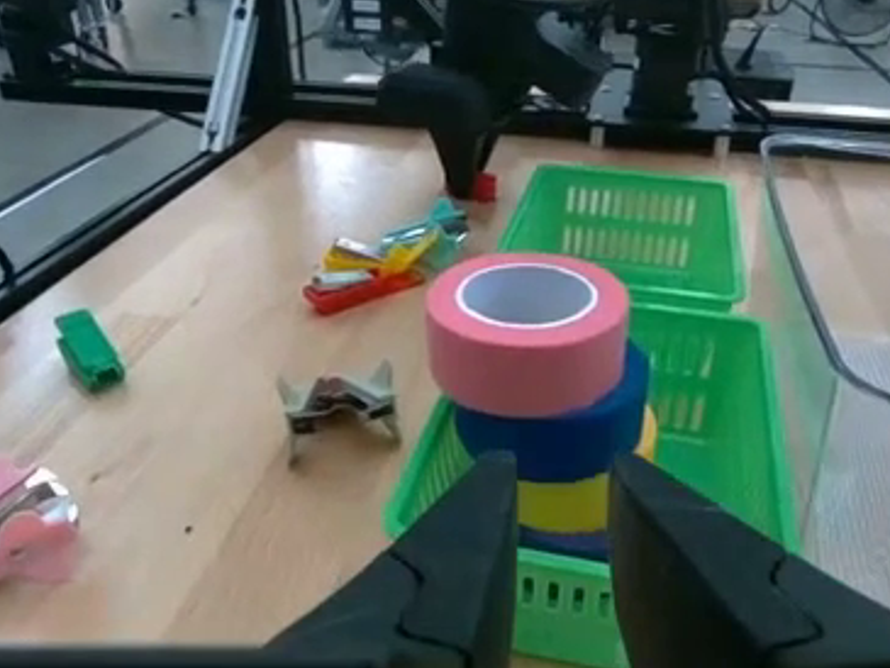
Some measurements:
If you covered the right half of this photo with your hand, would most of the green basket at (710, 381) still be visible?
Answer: no
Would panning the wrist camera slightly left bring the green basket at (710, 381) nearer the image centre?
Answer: no
